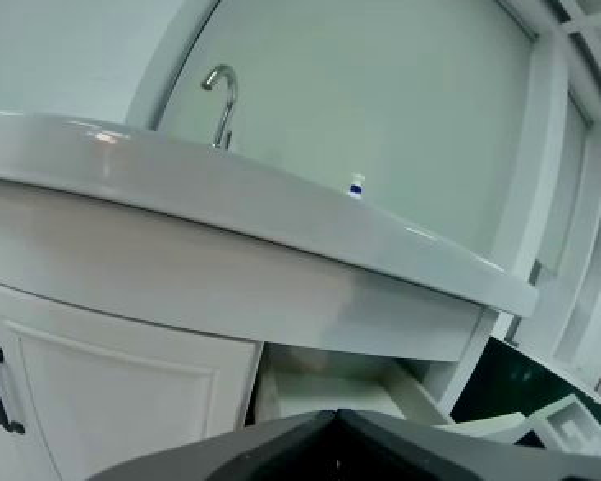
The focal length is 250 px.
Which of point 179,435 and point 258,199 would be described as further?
point 179,435

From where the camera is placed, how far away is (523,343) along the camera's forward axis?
1.336m

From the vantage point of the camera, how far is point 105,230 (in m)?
0.176

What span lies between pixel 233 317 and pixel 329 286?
0.292 ft

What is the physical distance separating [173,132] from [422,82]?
2.986 ft

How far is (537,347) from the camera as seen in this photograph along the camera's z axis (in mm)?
1230

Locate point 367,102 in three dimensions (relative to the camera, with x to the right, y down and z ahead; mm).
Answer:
(219, -494, 837)

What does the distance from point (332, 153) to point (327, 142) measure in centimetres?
4.1

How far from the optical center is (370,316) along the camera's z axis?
237mm

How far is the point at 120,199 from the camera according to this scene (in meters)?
0.149

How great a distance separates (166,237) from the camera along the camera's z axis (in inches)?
7.40

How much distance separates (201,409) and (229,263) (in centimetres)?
15.1

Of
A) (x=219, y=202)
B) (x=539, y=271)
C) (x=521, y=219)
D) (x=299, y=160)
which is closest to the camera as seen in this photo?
(x=219, y=202)

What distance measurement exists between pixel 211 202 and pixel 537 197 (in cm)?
142.6

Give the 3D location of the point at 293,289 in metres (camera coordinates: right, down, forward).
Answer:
(-0.007, 0.043, 0.215)

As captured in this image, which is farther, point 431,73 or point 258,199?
point 431,73

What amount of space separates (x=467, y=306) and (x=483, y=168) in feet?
3.434

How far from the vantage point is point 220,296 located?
0.662 feet

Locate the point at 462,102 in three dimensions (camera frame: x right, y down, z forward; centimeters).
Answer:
(67.5, -64.2, 93.2)

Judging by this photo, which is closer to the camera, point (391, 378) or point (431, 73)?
point (391, 378)

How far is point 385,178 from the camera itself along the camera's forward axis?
0.876 metres

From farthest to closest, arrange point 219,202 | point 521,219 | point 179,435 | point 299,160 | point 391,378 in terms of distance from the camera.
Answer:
point 521,219, point 299,160, point 391,378, point 179,435, point 219,202

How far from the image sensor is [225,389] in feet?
0.686
